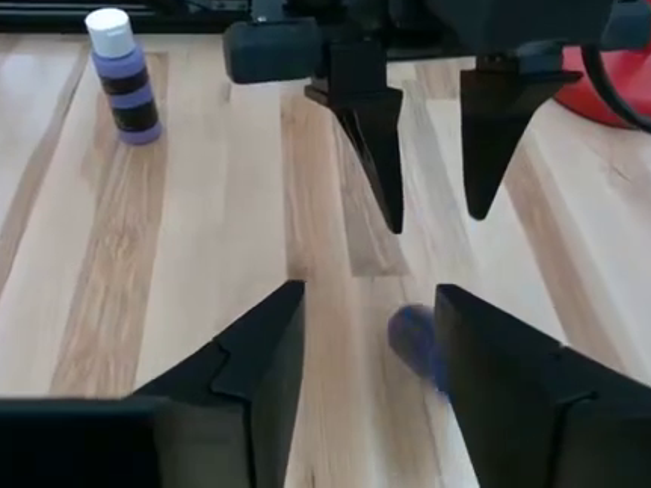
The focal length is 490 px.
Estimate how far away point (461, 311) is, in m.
0.09
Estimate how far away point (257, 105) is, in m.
0.43
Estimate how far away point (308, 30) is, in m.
0.18
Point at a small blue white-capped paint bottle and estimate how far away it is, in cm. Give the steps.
Location: (117, 52)
Edges: (102, 10), (147, 143)
Span in pixels = sqrt((147 - 102)**2 + (143 - 10)**2) = 140 px
Real span ~ 10.2 cm
Depth = focal length * real span / span in pixels = 490 * 10.2 / 140 = 35.7 cm
